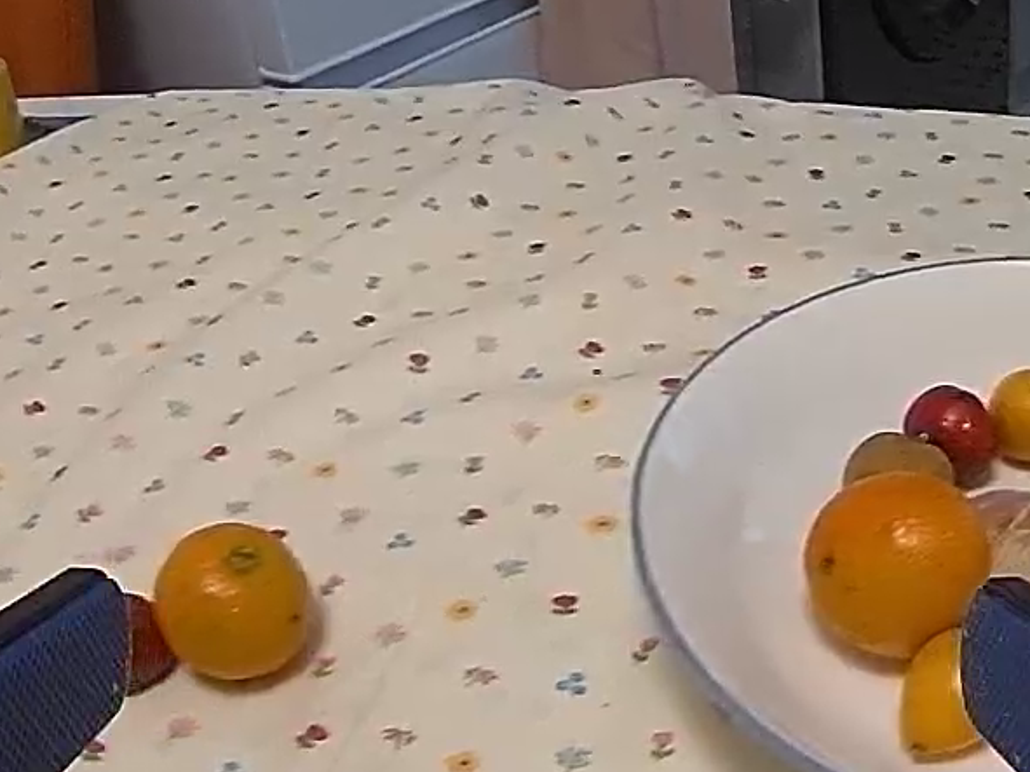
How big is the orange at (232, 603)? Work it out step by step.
True span: about 4.1 cm
Opposite edges: (197, 531), (272, 682)
Span in the image = sqrt((272 - 197)^2 + (682 - 531)^2) = 169 px
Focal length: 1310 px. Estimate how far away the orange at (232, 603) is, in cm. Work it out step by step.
Depth = focal length * true span / span in the image = 1310 * 4.1 / 169 = 31.8 cm
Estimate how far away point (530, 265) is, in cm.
47.6
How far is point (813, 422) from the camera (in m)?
0.340
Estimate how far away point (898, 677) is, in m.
0.275
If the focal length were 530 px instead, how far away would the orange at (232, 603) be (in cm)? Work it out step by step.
Depth = focal length * true span / span in the image = 530 * 4.1 / 169 = 12.9 cm
